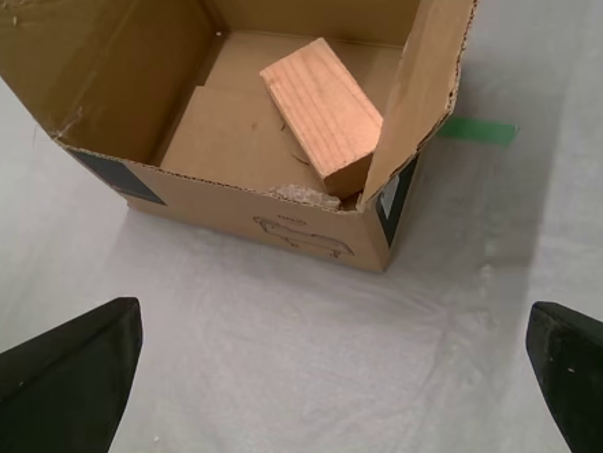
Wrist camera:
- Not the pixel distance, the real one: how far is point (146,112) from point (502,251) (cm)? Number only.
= 30.4
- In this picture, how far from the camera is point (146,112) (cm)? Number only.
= 45.4
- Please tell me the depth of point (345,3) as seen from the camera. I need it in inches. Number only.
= 16.9
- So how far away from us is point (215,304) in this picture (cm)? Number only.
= 40.4
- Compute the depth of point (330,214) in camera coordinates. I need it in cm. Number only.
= 29.7
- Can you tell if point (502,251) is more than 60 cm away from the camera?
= No
